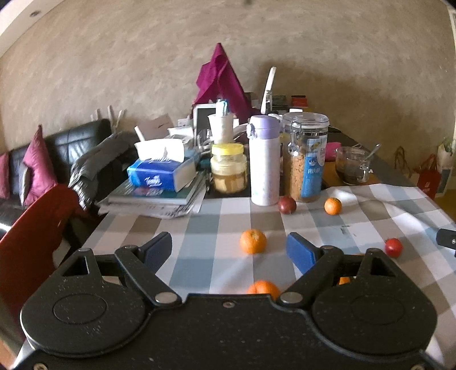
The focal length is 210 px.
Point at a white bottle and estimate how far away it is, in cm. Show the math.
Pixel: (264, 159)
Edges: (249, 160), (280, 160)
Size in pixels = 280 - 249 = 31 px
Physical size ≈ 6.3 cm
Depth = focal length * physical size / size in pixels = 210 * 6.3 / 31 = 42.7 cm
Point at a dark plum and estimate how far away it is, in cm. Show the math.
Pixel: (286, 204)
Edges: (287, 196), (287, 214)
Size in pixels = 214 - 196 = 18 px
Physical size ≈ 3.7 cm
Depth = focal length * physical size / size in pixels = 210 * 3.7 / 18 = 43.2 cm
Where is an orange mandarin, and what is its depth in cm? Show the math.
Pixel: (253, 241)
Edges: (239, 241), (266, 241)
Size in pixels = 266 - 239 = 27 px
Physical size ≈ 4.5 cm
Depth = focal length * physical size / size in pixels = 210 * 4.5 / 27 = 35.0 cm
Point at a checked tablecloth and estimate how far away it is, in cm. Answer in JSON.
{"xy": [199, 227], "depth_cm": 41.6}
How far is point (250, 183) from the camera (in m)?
0.558
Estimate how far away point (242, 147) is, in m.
0.495
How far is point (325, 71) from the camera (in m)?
1.276
